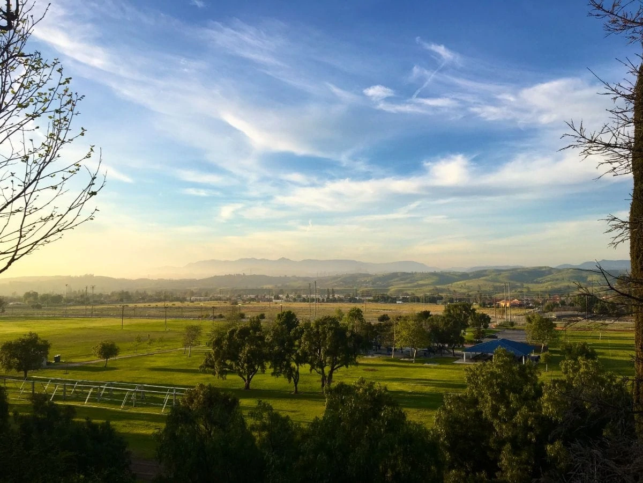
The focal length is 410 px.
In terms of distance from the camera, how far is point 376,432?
10.7 metres

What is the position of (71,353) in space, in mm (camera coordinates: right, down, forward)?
(-29657, 13319, 49219)

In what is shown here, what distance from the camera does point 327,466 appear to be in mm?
9375

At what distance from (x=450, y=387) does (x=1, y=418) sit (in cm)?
2795

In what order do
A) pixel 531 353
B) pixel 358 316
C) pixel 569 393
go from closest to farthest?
pixel 569 393 → pixel 531 353 → pixel 358 316

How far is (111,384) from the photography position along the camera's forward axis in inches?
1236

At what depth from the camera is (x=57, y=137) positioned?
19.4 ft

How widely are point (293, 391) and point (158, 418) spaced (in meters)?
10.8

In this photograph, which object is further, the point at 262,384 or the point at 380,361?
the point at 380,361

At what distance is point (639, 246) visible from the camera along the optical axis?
8414mm

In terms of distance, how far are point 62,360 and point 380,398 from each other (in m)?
44.3

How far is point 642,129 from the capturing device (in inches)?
247

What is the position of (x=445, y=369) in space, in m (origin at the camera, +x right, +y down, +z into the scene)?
(12.18, 12.54, 40.72)

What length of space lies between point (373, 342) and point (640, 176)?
50.0 metres

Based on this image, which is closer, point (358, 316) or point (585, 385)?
point (585, 385)

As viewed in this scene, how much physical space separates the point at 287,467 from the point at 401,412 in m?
4.03

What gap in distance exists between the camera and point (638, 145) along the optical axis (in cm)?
617

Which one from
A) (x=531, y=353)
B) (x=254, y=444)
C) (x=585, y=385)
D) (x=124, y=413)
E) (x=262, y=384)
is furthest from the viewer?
(x=531, y=353)

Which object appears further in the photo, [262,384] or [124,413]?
[262,384]

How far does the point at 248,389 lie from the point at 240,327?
481 cm

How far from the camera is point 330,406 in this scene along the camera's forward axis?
1248 centimetres

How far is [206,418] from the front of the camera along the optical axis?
13.0 m

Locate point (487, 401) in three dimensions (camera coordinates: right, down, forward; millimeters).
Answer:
(5226, 5007, 13031)
